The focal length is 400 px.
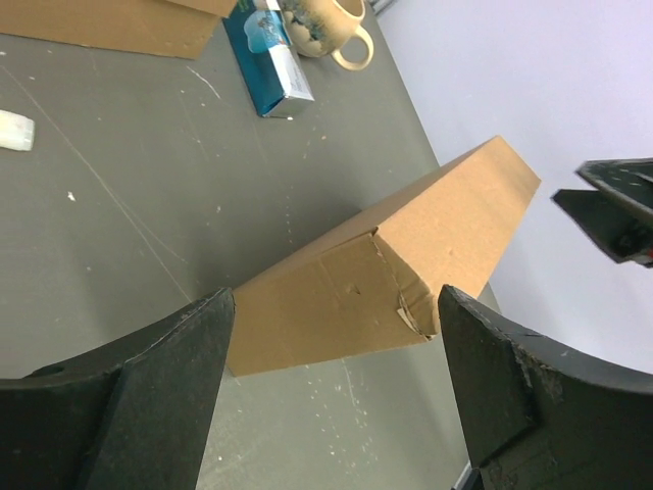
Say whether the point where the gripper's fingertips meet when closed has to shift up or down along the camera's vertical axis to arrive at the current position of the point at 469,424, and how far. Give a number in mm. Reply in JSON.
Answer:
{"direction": "down", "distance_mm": 32}

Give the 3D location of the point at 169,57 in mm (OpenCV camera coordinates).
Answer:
(-150, -174, 365)

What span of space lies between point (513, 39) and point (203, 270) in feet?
2.084

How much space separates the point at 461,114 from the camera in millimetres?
730

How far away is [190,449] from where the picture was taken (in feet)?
0.351

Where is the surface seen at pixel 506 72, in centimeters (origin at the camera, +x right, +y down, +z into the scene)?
(29.6, -29.3, 67.0)

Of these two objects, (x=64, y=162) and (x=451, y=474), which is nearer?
(x=64, y=162)

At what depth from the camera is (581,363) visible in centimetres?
7.8

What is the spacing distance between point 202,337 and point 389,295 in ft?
0.336

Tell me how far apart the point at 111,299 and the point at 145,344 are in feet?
0.674

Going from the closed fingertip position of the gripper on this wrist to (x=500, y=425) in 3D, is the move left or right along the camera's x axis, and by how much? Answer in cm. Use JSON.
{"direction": "right", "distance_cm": 3.9}

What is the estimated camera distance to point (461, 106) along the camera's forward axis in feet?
2.386

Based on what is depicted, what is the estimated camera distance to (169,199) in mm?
321

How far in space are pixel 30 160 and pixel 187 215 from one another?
110mm

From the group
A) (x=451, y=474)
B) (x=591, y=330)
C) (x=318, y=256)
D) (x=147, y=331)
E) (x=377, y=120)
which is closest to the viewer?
(x=147, y=331)

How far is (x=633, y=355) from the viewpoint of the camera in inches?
25.30

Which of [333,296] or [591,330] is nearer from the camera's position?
[333,296]

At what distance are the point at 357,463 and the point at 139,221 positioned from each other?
28.9cm

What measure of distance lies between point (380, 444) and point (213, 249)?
0.254 m

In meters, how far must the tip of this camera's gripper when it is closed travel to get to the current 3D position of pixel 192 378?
0.059

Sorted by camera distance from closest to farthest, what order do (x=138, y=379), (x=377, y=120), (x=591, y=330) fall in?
(x=138, y=379) → (x=377, y=120) → (x=591, y=330)

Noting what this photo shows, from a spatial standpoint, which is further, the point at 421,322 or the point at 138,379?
the point at 421,322

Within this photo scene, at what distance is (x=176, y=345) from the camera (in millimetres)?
98

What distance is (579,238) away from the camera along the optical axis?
0.653 m

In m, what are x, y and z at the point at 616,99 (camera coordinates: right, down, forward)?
(0.424, -0.217, 0.586)

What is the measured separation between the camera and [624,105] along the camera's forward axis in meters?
0.581

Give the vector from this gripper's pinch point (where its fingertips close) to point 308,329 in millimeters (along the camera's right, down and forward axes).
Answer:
(-15, 31, 91)
